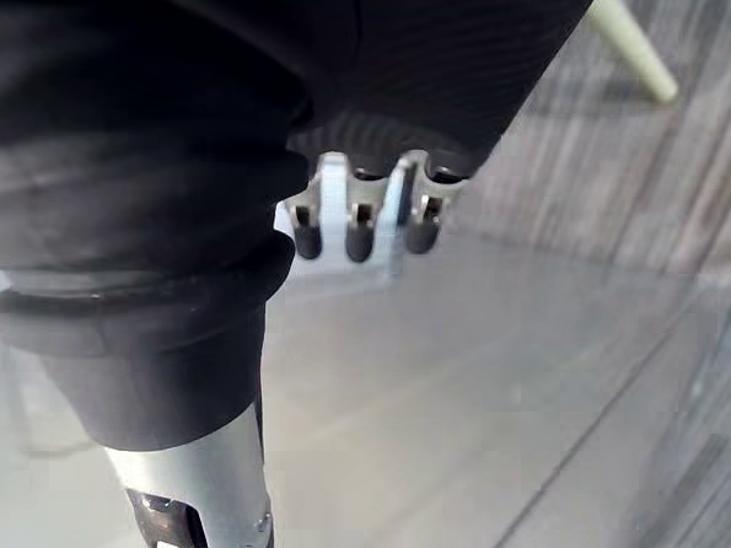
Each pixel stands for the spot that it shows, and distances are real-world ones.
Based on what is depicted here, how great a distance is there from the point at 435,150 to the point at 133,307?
7.7cm

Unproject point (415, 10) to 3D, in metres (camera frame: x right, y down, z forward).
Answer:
(0.007, -0.038, 0.055)

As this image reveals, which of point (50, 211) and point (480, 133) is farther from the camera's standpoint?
point (480, 133)

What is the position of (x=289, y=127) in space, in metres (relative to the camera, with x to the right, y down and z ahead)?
(-0.012, -0.024, 0.061)

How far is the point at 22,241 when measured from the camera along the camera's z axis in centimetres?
4.4

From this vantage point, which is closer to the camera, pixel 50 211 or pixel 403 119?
pixel 50 211

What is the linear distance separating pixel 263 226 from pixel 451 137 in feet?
0.16

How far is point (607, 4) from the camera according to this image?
403mm

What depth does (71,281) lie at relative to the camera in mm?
49

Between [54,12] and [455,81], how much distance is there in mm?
56

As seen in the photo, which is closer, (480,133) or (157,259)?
(157,259)

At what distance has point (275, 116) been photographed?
0.05 m

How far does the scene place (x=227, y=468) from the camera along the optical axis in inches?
2.87

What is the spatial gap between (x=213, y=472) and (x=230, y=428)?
1.0 centimetres

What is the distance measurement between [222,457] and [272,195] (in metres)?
0.05

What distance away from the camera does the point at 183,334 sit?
0.05 meters

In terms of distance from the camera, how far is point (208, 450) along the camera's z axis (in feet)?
0.22

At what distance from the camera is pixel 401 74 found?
0.06 meters

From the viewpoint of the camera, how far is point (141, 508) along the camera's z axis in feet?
0.24

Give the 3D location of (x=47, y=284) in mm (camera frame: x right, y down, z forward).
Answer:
(-43, 1, 49)

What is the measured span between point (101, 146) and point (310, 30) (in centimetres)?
3.1
